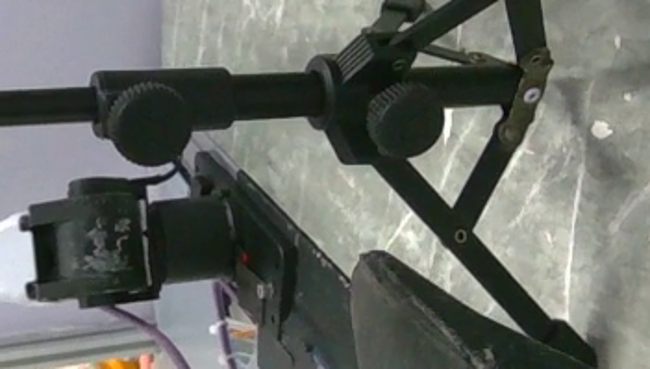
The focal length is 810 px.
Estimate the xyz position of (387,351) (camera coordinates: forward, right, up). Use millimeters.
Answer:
(121, 9, -24)

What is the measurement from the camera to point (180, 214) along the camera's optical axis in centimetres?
56.8

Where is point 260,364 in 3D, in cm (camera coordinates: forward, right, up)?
(58.9, -4.9, -13.1)

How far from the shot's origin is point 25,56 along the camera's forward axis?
2.503ft

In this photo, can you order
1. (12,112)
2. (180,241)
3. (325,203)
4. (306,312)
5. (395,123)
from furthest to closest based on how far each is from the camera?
(180,241) → (306,312) → (325,203) → (395,123) → (12,112)

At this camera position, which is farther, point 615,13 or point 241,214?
point 241,214

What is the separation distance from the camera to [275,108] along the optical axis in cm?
23.7

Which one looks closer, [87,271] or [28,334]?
[87,271]

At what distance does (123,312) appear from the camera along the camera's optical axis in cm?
84.2

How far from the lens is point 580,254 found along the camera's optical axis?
0.29 metres

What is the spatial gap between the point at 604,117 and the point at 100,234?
351 millimetres

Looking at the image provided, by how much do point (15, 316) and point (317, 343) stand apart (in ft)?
1.61

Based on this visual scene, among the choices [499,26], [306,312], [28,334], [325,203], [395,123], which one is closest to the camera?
[395,123]

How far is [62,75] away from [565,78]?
0.61 m

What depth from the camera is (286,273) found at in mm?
517

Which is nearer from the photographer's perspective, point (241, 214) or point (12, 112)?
point (12, 112)

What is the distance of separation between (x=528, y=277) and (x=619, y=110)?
7.6 centimetres

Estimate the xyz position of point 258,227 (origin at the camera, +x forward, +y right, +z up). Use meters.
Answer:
(0.546, -0.047, -0.029)

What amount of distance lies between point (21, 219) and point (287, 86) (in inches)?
13.99

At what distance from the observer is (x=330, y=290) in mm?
475

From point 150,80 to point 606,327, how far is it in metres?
0.17

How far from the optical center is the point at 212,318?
695mm

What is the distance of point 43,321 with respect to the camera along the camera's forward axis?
0.87 metres
